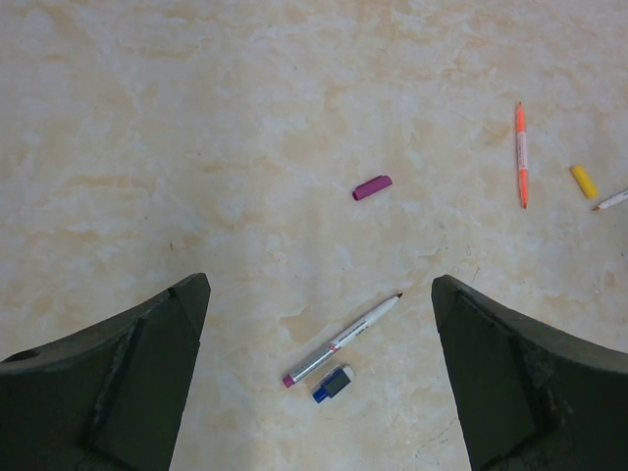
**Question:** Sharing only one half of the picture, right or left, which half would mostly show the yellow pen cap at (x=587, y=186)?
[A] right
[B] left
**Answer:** A

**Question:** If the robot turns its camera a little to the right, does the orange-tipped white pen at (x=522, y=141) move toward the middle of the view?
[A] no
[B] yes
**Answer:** B

